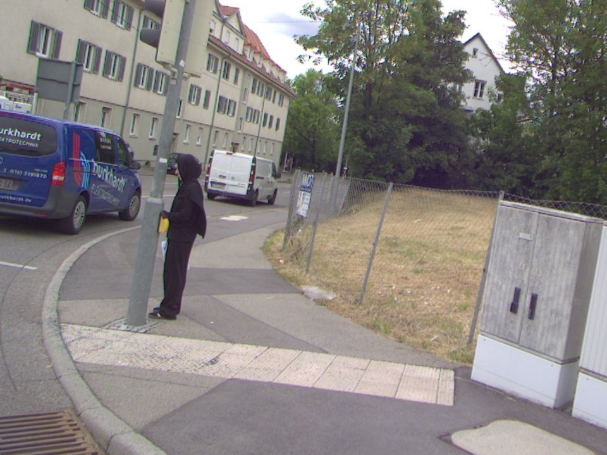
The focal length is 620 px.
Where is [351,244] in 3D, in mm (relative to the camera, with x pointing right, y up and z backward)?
(1006, -338, -12749)

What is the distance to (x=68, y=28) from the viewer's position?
32.6m

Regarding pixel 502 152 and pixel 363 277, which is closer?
pixel 363 277

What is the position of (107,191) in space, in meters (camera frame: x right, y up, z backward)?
(-3.63, 0.68, -12.77)

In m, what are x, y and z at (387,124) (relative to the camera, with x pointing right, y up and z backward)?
(3.64, 4.26, -26.43)

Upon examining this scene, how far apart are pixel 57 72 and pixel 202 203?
85.1 feet

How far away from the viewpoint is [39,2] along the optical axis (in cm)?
3004

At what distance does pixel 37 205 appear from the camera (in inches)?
414

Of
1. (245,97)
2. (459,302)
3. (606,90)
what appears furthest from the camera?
(245,97)

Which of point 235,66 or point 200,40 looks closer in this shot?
point 200,40

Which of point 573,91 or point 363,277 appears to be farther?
point 573,91

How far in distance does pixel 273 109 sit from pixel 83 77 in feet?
139

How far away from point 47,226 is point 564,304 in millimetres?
10120

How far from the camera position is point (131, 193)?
574 inches

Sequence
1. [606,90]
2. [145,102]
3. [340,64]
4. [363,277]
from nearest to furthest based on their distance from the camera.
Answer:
[363,277], [606,90], [340,64], [145,102]

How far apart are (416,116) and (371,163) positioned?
403cm

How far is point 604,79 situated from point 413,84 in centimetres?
994

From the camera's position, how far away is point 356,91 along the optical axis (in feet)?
90.3

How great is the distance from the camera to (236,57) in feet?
185

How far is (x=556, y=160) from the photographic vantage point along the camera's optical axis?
2754cm

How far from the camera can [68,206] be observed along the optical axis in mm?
11055

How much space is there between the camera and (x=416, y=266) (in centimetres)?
1022

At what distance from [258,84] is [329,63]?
35.8 m
